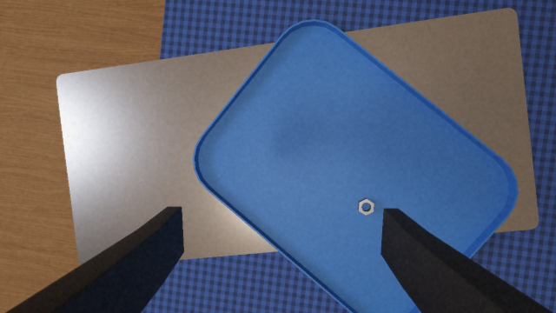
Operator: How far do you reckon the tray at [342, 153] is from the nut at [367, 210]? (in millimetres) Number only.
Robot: 70
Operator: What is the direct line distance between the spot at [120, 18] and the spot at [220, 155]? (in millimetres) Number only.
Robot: 1030
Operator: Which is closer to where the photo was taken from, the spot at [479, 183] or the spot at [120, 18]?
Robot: spot at [479, 183]
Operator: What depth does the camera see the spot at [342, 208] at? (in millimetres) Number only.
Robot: 360
